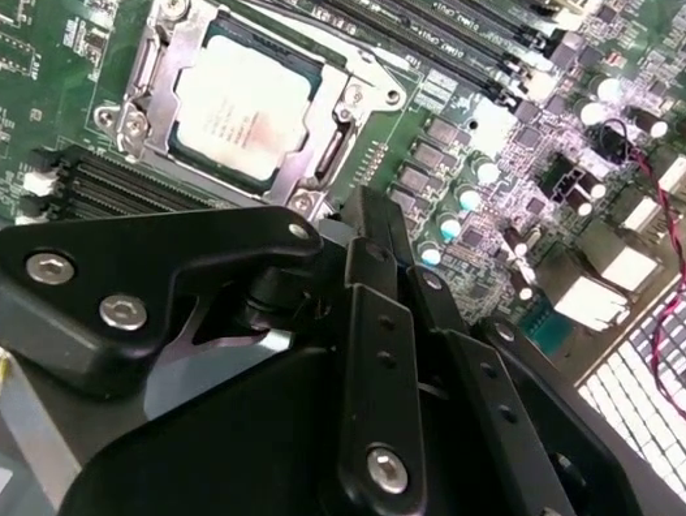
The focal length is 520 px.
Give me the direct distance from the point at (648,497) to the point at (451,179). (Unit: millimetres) approximately 138 mm
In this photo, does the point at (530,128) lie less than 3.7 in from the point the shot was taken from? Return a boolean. false
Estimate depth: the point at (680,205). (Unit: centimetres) approximately 19.2 cm
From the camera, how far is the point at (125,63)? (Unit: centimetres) approximately 18.4 cm
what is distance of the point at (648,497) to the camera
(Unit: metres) approximately 0.084 m
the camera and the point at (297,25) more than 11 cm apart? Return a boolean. true
